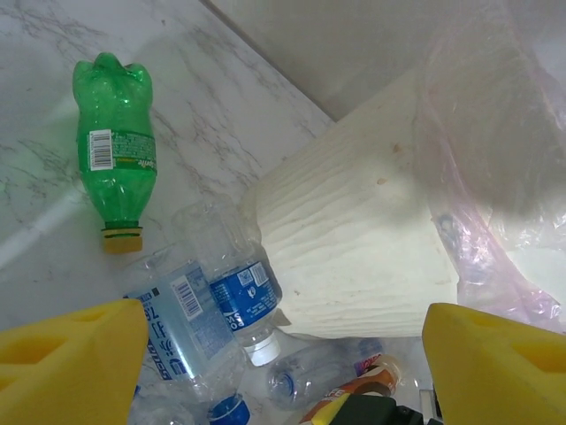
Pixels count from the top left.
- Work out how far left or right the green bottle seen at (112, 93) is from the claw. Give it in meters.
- 0.141 m left
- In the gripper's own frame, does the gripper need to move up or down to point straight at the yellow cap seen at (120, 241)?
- down
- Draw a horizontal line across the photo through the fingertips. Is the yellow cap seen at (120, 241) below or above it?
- above
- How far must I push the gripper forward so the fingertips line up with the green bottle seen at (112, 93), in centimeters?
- 21.7 cm
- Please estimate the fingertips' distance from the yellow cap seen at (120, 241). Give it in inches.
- 8.9 in
